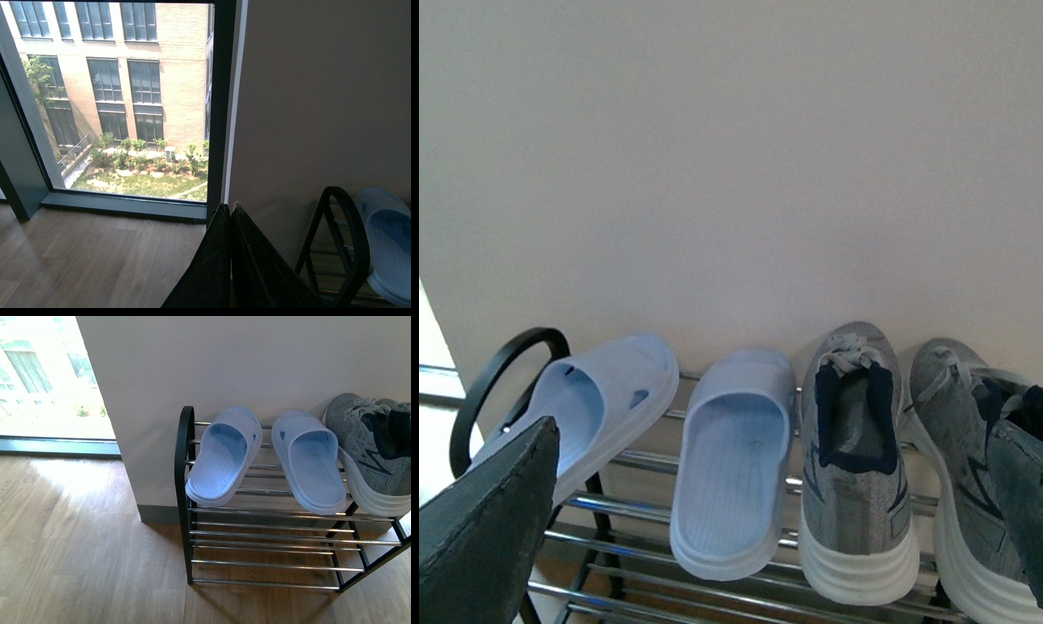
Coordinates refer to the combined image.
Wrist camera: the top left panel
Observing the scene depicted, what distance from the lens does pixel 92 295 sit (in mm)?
829

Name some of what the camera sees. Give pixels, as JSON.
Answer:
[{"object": "window", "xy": [119, 96]}]

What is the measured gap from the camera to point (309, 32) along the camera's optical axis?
0.388m

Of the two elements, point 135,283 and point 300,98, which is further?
point 135,283

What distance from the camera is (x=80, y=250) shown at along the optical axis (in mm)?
967

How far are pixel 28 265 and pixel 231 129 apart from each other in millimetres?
910

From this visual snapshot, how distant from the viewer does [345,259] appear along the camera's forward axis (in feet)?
1.367

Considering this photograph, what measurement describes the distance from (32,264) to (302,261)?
3.025 feet

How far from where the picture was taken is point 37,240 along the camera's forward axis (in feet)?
3.266

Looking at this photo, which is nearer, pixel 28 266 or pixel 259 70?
pixel 259 70

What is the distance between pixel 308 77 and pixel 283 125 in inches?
3.83

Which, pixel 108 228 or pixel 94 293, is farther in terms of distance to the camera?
pixel 108 228

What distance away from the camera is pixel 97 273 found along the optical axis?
89.1 cm

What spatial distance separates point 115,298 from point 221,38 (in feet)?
2.730

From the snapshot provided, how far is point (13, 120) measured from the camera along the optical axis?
931mm

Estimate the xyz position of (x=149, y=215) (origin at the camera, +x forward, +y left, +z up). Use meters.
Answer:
(1.113, 0.243, -0.252)

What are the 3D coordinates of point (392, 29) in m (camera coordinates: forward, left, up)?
(0.374, -0.276, 0.189)

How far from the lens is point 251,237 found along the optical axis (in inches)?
3.00
